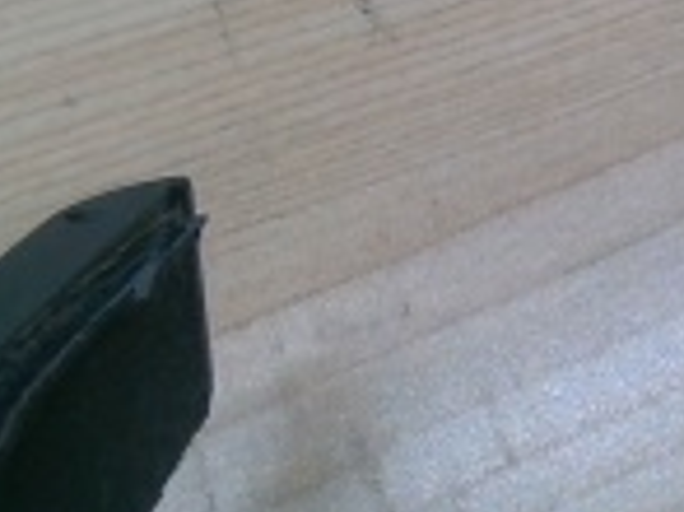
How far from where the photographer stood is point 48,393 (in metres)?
0.074

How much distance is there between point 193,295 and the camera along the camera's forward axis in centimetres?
9.4

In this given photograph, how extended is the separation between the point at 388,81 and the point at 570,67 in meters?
0.027

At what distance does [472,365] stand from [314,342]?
0.021 meters

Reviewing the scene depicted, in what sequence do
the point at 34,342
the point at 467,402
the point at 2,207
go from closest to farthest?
the point at 34,342 → the point at 467,402 → the point at 2,207

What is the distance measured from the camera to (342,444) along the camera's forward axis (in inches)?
5.20

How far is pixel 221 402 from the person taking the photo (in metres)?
0.137

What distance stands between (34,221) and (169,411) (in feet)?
0.218

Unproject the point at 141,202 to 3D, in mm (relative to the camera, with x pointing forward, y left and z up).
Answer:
(92, 17, 5)

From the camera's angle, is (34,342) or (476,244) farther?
(476,244)

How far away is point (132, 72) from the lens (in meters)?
0.155

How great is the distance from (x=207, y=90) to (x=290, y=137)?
0.049 ft

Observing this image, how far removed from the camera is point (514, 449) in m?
0.128

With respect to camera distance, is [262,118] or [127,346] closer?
[127,346]

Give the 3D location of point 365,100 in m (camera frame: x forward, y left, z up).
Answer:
(0.147, -0.004, 0.023)

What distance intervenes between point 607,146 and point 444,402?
0.042 metres

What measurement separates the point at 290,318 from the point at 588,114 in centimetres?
5.0

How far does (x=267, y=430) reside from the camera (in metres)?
0.134

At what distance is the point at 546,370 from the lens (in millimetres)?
130

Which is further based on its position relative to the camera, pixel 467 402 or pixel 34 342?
pixel 467 402

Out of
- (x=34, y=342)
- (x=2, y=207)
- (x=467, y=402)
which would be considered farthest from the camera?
(x=2, y=207)

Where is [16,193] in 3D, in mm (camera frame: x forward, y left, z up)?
(152, 44, 9)

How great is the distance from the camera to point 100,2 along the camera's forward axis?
0.526ft
